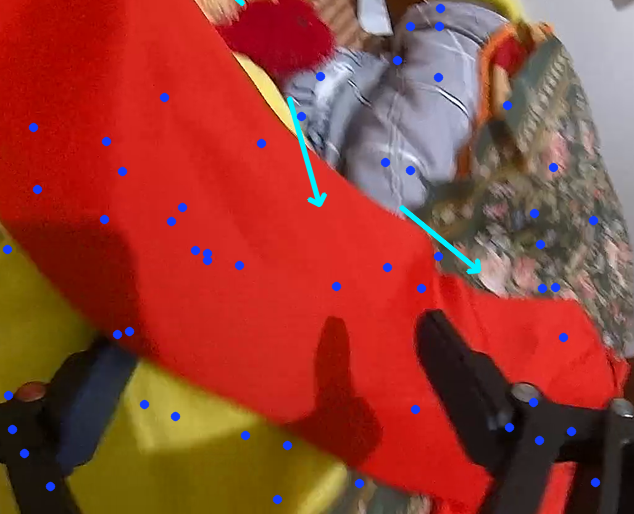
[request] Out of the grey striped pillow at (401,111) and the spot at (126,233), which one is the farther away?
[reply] grey striped pillow at (401,111)
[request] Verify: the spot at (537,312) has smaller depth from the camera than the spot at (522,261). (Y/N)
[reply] Y
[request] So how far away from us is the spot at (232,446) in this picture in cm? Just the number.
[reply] 11.3
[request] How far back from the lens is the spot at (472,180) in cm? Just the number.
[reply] 31.8
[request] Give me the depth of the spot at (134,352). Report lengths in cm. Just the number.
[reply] 10.0
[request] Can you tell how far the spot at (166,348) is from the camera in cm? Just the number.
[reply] 10.5
